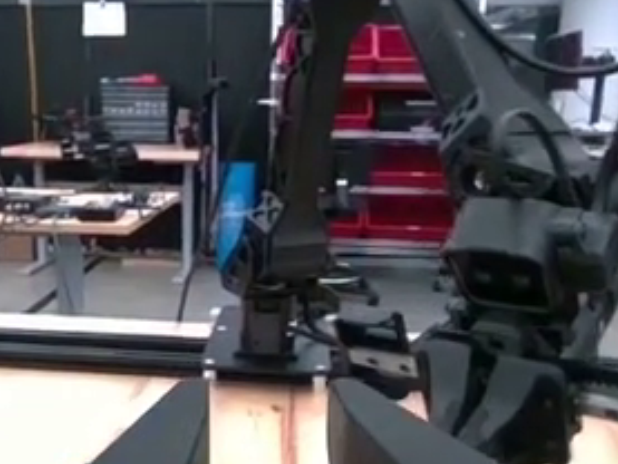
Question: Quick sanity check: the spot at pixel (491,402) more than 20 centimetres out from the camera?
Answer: yep

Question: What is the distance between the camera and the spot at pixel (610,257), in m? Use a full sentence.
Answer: From where the picture was taken, the spot at pixel (610,257) is about 0.340 metres away.

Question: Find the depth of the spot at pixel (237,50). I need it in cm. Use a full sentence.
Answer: The spot at pixel (237,50) sits 457.1 centimetres from the camera.

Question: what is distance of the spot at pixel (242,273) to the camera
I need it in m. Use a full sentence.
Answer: The distance from the camera to the spot at pixel (242,273) is 0.699 metres.

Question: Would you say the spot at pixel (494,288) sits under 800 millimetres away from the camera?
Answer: yep

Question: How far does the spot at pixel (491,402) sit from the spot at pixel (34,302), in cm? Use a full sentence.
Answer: The vector from the spot at pixel (34,302) to the spot at pixel (491,402) has a length of 337.5 centimetres.

